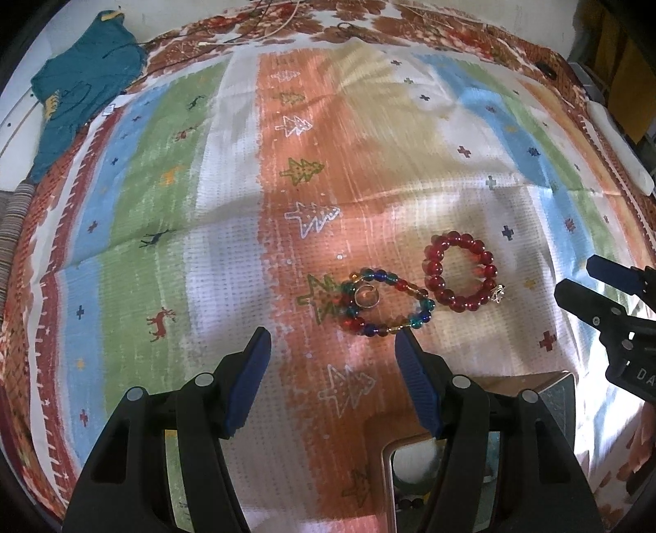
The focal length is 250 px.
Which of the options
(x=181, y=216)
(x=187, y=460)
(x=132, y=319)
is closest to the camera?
(x=187, y=460)

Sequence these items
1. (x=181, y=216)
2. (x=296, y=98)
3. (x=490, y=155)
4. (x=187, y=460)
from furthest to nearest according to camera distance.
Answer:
(x=296, y=98) → (x=490, y=155) → (x=181, y=216) → (x=187, y=460)

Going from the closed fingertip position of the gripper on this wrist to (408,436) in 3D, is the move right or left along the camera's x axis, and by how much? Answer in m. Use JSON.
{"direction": "right", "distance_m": 0.036}

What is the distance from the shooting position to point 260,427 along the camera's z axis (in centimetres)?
14.0

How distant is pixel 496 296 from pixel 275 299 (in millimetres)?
184

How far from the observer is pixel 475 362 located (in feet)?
0.55

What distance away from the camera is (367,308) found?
0.599 ft

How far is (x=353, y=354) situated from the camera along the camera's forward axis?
17.0cm

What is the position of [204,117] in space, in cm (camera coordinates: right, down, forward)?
(-16.8, -20.1, 25.4)

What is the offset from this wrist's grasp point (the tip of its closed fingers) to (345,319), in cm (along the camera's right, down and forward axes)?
(1.0, 0.0, 4.8)

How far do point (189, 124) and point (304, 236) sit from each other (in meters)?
0.24

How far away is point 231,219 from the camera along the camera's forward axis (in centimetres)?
18.5

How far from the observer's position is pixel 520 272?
0.632 ft

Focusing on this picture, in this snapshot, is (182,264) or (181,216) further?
(181,216)

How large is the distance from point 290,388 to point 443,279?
143 mm

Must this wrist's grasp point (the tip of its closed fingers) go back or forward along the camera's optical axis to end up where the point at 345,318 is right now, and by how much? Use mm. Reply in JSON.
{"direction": "forward", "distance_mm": 48}

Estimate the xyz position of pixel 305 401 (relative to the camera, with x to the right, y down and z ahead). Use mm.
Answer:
(-18, 87, 150)

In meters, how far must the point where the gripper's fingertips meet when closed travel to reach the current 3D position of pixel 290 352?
0.05

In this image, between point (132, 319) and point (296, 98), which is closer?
point (132, 319)

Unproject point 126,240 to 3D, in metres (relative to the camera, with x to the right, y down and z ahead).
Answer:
(-0.208, -0.030, 0.189)

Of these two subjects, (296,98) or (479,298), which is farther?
(296,98)

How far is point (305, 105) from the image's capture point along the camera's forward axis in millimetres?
261

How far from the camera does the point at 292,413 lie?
14.5 cm

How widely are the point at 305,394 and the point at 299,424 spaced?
0.02 metres

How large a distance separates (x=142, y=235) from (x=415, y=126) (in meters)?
0.32

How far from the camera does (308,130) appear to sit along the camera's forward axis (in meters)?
0.24

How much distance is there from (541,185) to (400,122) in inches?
7.96
